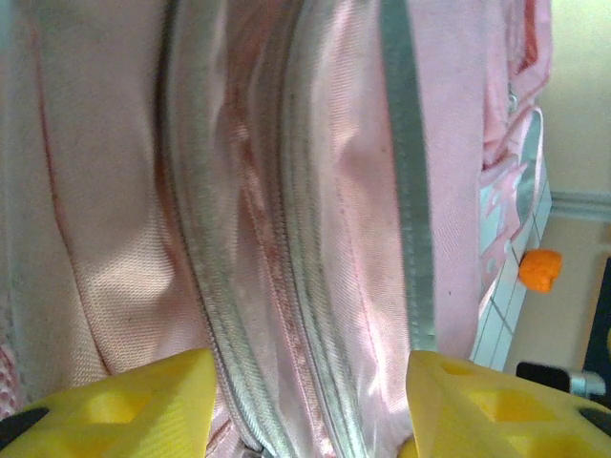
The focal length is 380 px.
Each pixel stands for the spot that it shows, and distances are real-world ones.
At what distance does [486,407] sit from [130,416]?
6.9 cm

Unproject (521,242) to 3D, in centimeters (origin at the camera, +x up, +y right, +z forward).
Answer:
(-2.0, 37.8, 65.1)

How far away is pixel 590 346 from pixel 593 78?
46.9 cm

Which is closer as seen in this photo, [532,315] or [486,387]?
[486,387]

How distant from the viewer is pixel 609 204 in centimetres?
75.3

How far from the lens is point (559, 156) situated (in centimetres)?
71.0

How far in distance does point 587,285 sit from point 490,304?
0.32 meters

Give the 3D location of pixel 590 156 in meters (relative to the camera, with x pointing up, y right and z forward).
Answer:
(0.136, 0.524, 0.683)

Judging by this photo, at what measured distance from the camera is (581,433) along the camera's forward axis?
0.06 m

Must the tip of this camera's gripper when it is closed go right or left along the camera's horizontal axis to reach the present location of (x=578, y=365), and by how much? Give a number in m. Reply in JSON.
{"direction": "right", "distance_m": 0.499}

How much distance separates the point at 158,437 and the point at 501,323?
695 mm

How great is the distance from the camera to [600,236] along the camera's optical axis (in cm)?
76.0

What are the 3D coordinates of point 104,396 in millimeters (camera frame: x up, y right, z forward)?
(-31, -37, 70)

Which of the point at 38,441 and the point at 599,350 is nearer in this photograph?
the point at 38,441

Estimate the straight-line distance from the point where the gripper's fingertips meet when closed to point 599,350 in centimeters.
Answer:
81.2

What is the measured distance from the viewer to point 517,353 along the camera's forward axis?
2.409ft

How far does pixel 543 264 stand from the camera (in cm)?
63.7

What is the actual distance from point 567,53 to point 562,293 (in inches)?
18.01

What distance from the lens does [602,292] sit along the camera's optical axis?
714mm

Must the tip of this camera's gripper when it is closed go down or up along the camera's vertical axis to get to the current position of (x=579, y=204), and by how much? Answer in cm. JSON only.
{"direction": "up", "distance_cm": 9.0}

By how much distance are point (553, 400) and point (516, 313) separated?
0.75 m

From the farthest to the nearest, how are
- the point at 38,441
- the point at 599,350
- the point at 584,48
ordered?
the point at 599,350 → the point at 584,48 → the point at 38,441

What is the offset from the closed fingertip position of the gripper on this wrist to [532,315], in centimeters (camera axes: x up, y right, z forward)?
(-13.5, 45.8, 65.9)

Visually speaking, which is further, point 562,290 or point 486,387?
point 562,290

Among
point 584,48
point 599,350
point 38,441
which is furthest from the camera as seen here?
point 599,350

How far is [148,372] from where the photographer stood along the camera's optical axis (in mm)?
77

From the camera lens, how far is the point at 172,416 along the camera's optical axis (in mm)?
66
